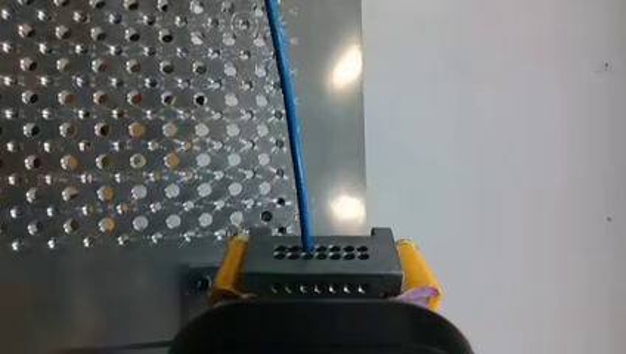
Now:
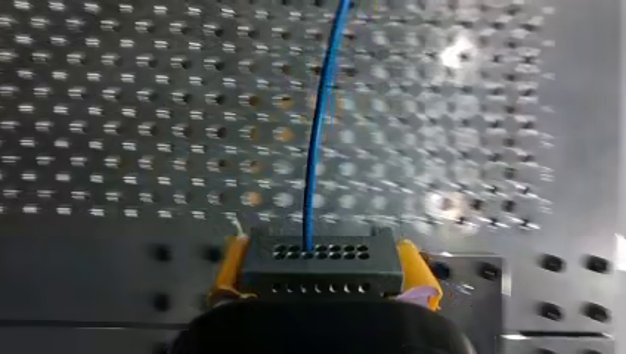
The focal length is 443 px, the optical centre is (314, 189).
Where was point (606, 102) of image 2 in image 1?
[347, 119]
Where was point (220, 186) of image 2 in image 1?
out of view
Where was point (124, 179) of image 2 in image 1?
out of view
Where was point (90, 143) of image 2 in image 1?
out of view
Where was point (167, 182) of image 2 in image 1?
out of view
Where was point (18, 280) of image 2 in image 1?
out of view
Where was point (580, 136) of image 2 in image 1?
[327, 150]
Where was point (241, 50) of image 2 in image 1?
out of view
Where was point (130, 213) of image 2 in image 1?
out of view
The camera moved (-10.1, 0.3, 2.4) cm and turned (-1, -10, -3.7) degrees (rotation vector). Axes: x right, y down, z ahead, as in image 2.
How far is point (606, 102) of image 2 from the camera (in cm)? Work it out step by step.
Same point in image 1: (347, 119)
Lens distortion: small
Corrected for the turn = (347, 119) rotated by (1, 10, 3.7) degrees = (432, 114)
Shift in x = 432 - 606 = -174 px
Pixels from centre = 432 - 314 = 118 px
Depth = (focal length · move right - pixels from centre · move ahead) / shift = (443 · (-10.1) - 118 · 2.4) / (-174) = (-4474.3 - 283.2) / (-174) = -4757.5 / (-174) = 27.3 cm
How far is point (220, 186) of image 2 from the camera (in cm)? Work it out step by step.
Same point in image 1: out of view, so can't triangulate
Estimated depth ≈ 27.0 cm
